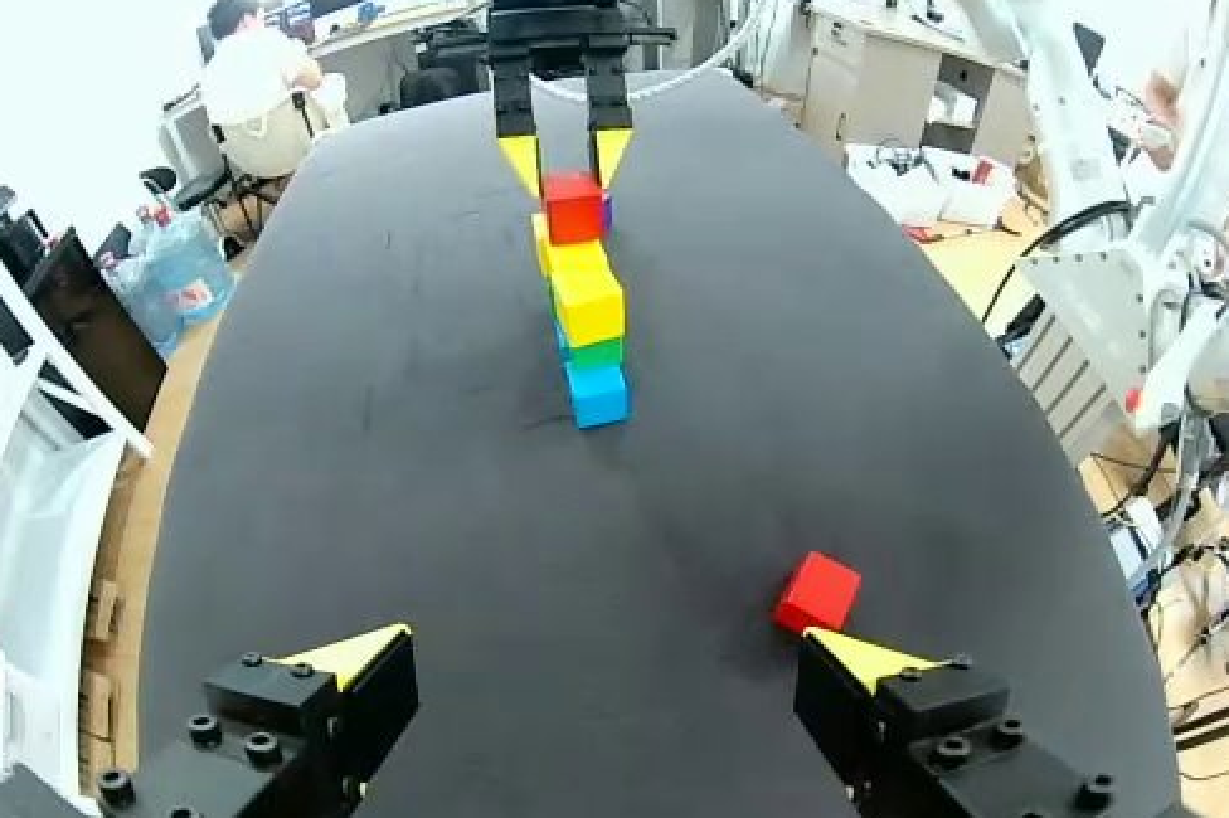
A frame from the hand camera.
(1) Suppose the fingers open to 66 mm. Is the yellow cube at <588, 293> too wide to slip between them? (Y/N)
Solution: N
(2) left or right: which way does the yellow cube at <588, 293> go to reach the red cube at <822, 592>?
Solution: right
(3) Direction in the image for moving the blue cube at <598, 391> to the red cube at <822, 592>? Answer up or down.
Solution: down
